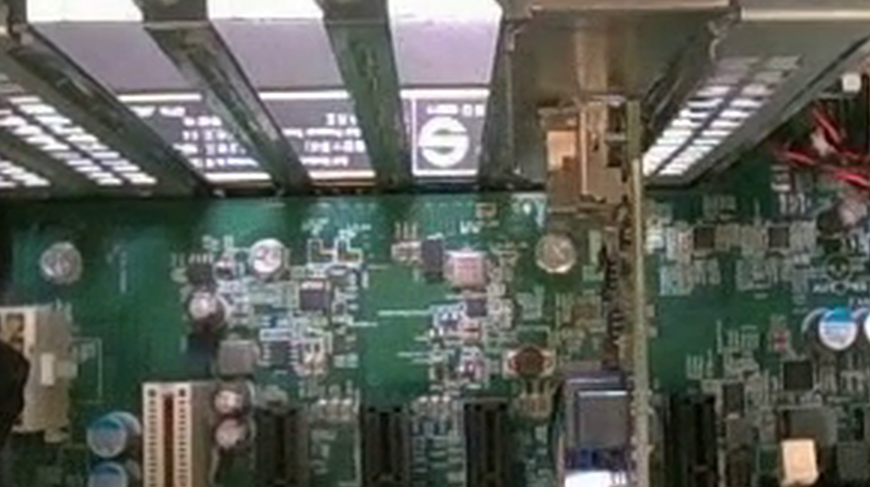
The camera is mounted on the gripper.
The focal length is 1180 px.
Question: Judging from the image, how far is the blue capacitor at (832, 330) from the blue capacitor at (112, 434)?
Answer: 145 mm.

